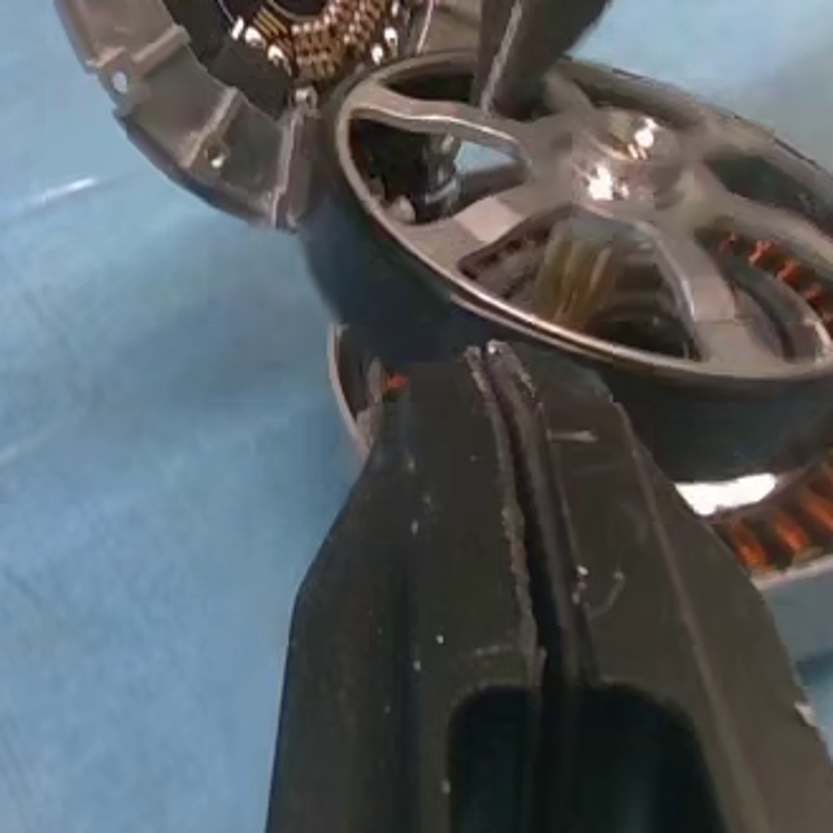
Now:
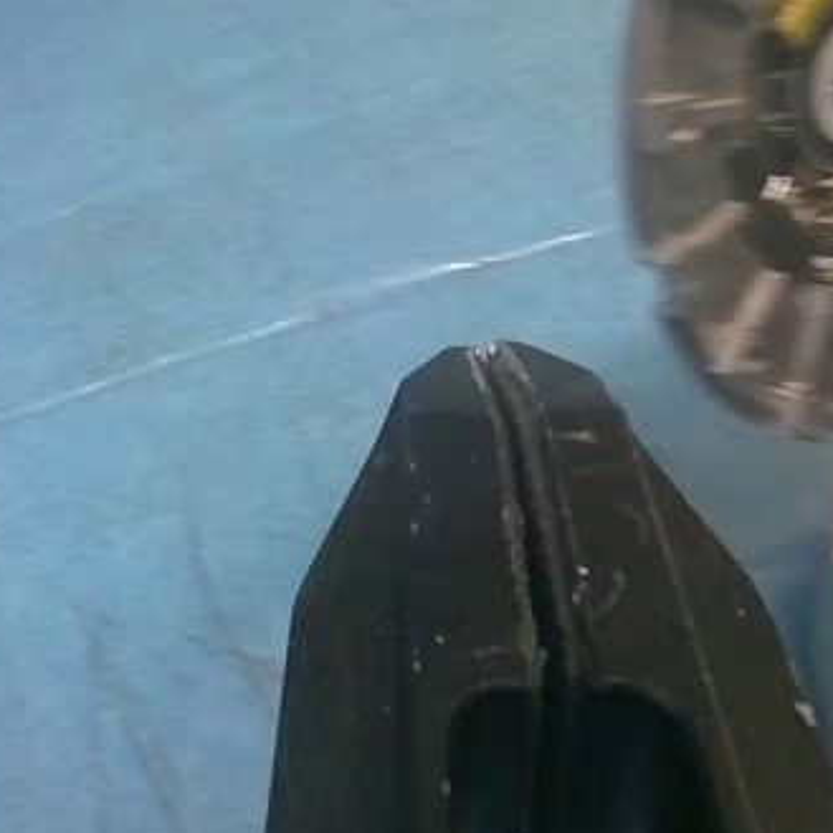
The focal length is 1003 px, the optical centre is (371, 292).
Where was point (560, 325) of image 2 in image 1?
[187, 217]
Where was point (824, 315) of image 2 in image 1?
[295, 131]
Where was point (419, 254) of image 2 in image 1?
[68, 172]
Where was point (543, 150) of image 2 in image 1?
hidden
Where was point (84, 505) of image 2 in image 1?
out of view
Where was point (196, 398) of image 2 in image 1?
out of view
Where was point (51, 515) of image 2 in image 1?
out of view
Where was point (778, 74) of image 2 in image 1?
out of view
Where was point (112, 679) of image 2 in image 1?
out of view
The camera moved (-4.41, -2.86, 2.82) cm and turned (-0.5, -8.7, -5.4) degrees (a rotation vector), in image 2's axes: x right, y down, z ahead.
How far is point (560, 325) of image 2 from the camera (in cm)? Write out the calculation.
Same point in image 1: (187, 217)
Lens distortion: small
Without the rotation = (187, 217) rotated by (0.5, 8.7, 5.4) degrees = (349, 200)
Shift in x = 349 − 560 = -211 px
Pixels from centre = 349 − 371 = -22 px
Depth = (focal length × move right − pixels from centre × move ahead) ÷ shift = (1003 × (-4.41) − (-22) × 2.82) ÷ (-211) = (-4423.23 − (-62.04)) ÷ (-211) = -4361.19 ÷ (-211) = 20.7 cm
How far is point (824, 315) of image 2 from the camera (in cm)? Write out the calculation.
Same point in image 1: (295, 131)
Lens distortion: small
Without the rotation = (295, 131) rotated by (0.5, 8.7, 5.4) degrees = (463, 123)
Shift in x = 463 − 824 = -361 px
Pixels from centre = 463 − 371 = 92 px
Depth = (focal length × move right − pixels from centre × move ahead) ÷ shift = (1003 × (-4.41) − 92 × 2.82) ÷ (-361) = (-4423.23 − 259.44) ÷ (-361) = -4682.67 ÷ (-361) = 13.0 cm
